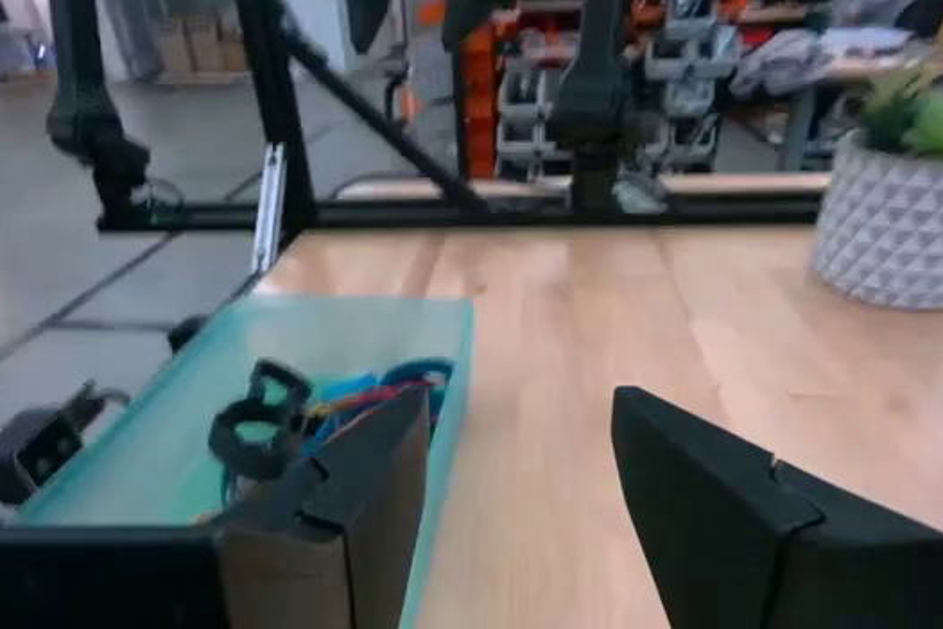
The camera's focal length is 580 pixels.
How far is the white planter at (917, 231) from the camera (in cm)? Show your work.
Actual size ~ 12.1 cm
Edge pixels: (905, 307), (929, 160)
Size in the image = sqrt((929 - 905)**2 + (307 - 160)**2) = 149 px
Distance = focal length * actual size / size in the image = 580 * 12.1 / 149 = 47.1 cm
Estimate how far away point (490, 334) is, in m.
0.497
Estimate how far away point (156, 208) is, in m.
0.754
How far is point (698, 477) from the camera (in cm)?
7.5
